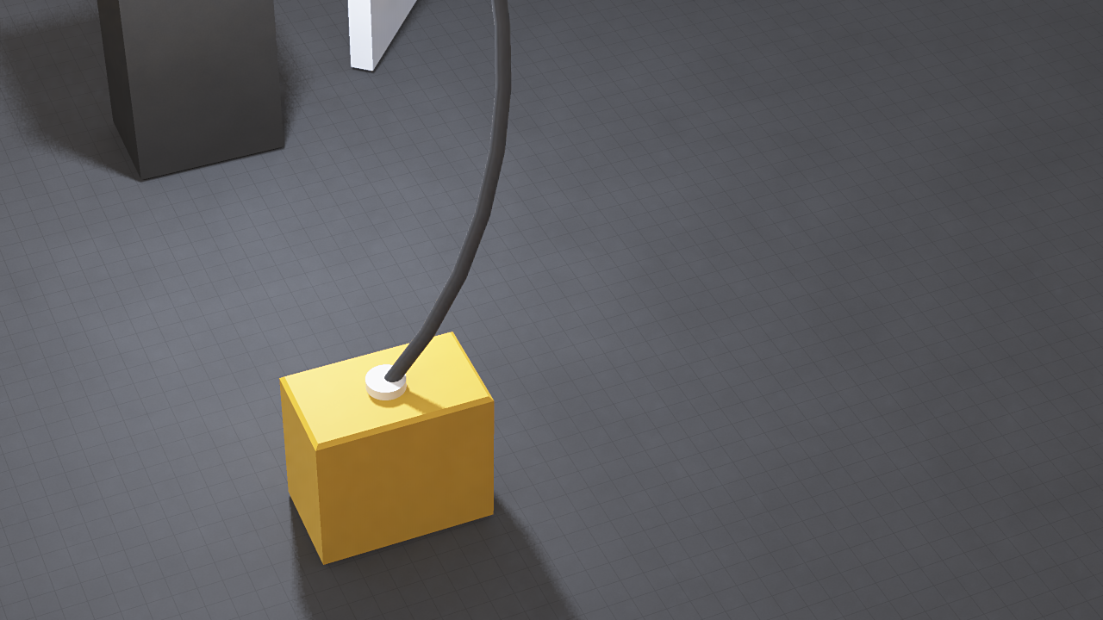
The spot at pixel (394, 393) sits 40.1 inches from the camera.
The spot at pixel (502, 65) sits 38.5 inches from the camera.
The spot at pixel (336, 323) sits 46.4 inches from the camera.
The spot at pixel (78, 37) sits 54.1 inches from the camera.
